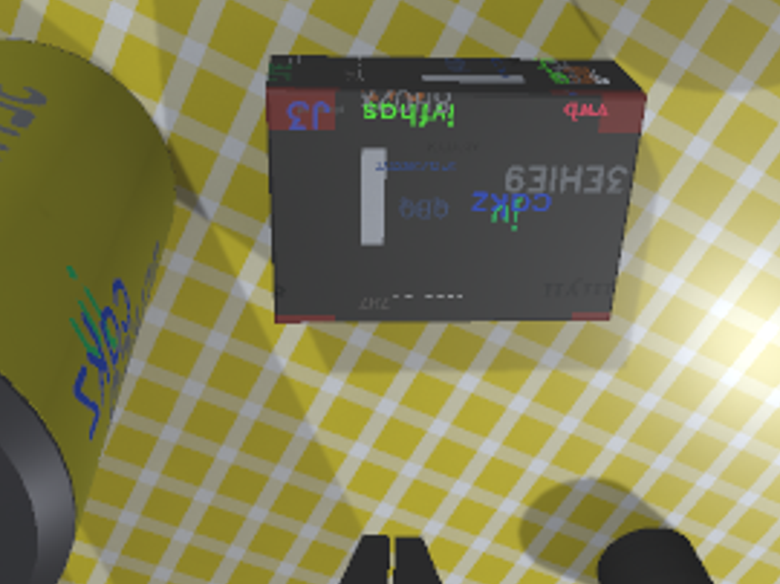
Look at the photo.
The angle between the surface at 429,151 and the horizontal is 0 degrees.
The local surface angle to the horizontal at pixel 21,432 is 46 degrees.
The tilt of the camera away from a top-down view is 28 degrees.
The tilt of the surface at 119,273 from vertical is 0 degrees.
